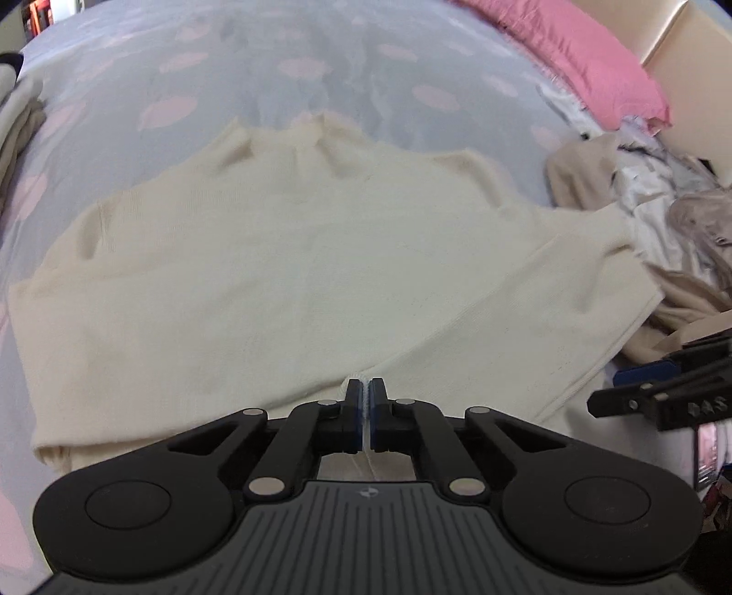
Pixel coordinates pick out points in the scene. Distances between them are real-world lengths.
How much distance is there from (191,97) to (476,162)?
317mm

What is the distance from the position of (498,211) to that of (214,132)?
0.904ft

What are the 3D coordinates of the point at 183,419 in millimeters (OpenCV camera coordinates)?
(-101, 62, 159)

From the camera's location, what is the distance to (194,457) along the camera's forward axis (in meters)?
0.065

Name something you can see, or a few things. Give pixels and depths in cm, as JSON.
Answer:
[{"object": "grey bedspread", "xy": [320, 55], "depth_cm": 38.1}, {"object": "cream sweater", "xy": [284, 256], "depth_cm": 22.3}, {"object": "pink pillow", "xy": [577, 60], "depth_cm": 54.9}]

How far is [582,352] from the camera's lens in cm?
21.6

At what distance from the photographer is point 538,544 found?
0.134ft

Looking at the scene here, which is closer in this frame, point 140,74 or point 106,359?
point 106,359

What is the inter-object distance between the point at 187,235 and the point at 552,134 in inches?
20.06

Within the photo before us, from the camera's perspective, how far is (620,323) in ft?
0.732

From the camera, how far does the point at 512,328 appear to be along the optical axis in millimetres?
222

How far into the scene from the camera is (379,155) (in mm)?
289

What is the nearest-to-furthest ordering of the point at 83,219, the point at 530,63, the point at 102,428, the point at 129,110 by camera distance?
the point at 102,428
the point at 83,219
the point at 129,110
the point at 530,63

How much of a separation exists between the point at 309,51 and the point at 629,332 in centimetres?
51.4

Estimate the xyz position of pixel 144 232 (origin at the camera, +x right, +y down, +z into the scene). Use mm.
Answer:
(-164, -54, 207)

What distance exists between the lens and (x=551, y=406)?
190mm

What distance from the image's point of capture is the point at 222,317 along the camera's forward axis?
195 mm

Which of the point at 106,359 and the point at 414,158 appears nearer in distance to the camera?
the point at 106,359
